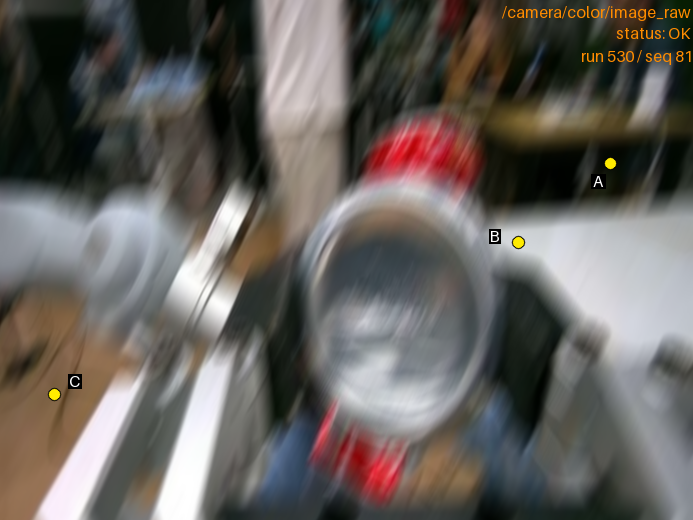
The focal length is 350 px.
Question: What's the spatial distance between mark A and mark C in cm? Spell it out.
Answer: Three hundred seventeen centimetres.

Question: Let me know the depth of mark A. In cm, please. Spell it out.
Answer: Two hundred nineteen centimetres.

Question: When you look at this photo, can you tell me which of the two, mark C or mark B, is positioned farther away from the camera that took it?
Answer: Mark C.

